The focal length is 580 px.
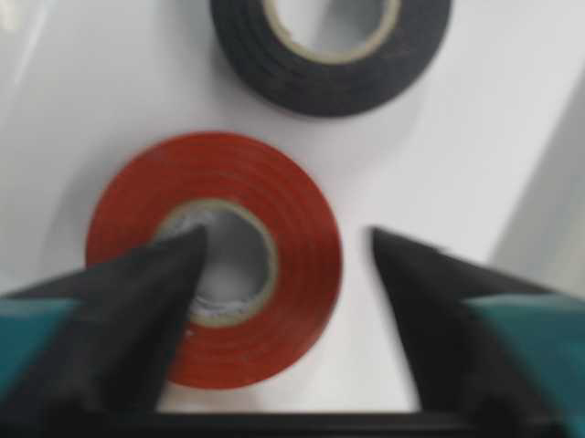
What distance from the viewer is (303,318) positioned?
16.0cm

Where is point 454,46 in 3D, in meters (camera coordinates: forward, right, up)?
(0.180, 0.053, 0.052)

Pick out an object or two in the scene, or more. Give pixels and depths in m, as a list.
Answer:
- red tape (296, 273): 0.159 m

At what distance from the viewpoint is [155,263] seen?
4.86 inches

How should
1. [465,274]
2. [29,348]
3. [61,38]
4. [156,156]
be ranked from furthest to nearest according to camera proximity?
1. [61,38]
2. [156,156]
3. [465,274]
4. [29,348]

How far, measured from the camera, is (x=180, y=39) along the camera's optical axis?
0.179 meters

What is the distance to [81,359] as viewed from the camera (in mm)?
89

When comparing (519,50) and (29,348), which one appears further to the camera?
(519,50)

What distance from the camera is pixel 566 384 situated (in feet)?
0.293

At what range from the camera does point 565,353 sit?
0.089m

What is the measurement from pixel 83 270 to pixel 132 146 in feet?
0.236

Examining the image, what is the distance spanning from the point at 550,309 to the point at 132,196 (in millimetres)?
106

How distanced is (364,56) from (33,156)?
0.345 ft

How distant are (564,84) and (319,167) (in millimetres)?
81

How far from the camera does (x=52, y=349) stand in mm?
89

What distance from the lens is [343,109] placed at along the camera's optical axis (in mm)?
162

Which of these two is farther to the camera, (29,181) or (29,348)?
(29,181)

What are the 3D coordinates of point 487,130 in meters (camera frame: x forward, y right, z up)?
(0.183, 0.064, 0.027)
